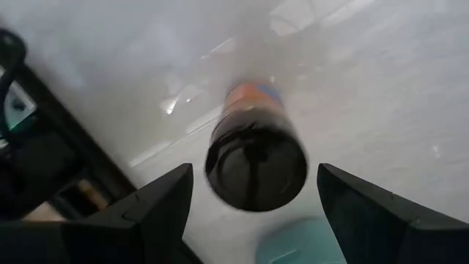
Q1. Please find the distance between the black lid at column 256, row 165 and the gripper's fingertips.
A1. 12 mm

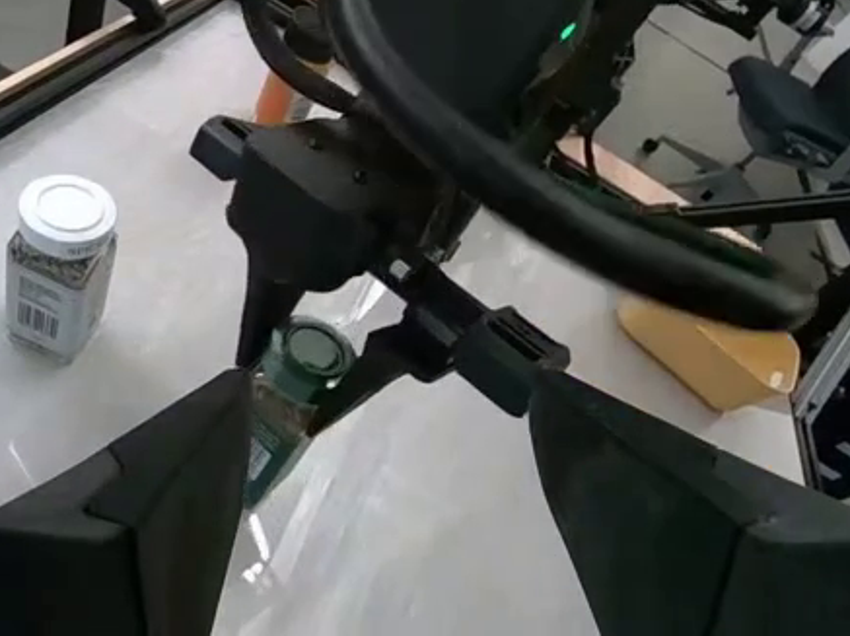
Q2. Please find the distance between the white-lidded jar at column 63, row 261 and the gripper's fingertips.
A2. 245 mm

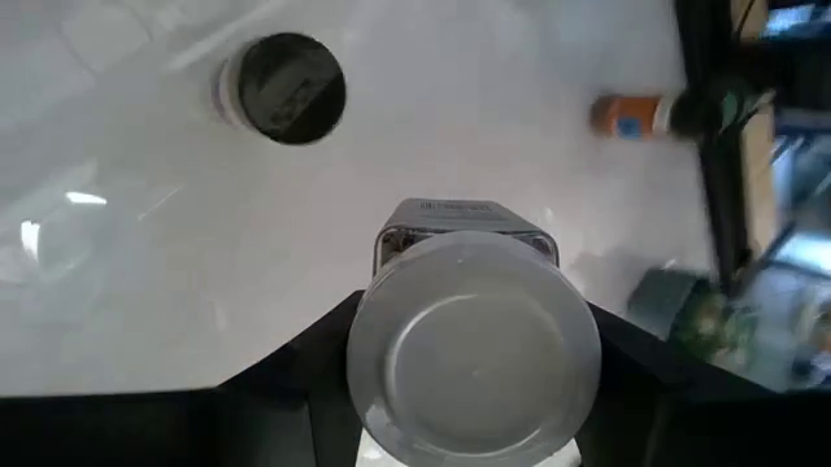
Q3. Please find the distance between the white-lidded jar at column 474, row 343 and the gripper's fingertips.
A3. 39 mm

